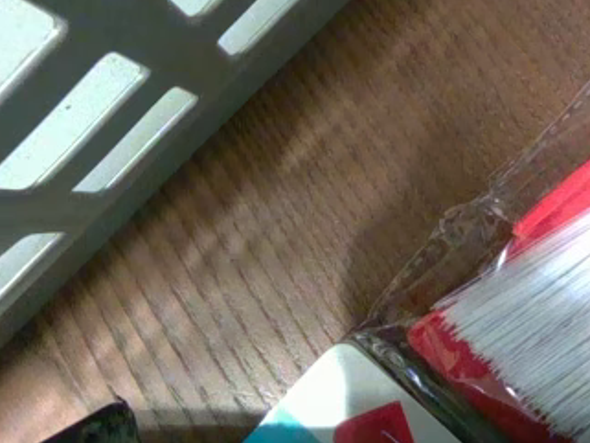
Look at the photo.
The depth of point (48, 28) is 7.4 centimetres.
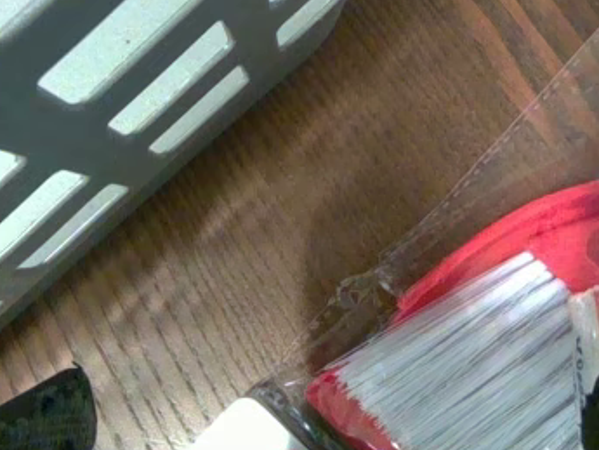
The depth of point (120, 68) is 8.6 centimetres.
